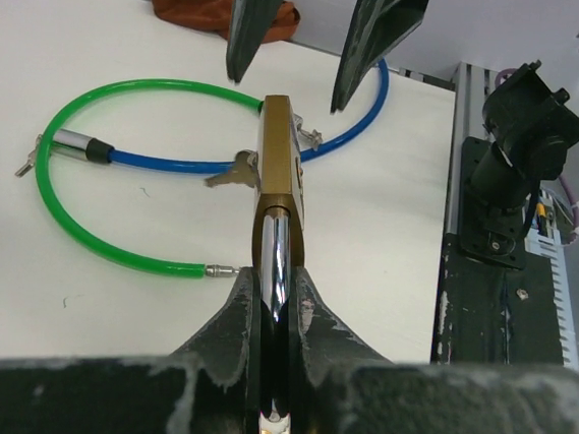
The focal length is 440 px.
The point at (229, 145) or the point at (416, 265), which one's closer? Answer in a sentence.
The point at (416, 265) is the nearer one.
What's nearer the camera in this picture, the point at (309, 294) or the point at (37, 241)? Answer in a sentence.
The point at (309, 294) is nearer.
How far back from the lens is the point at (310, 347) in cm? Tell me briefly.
Looks like 8cm.
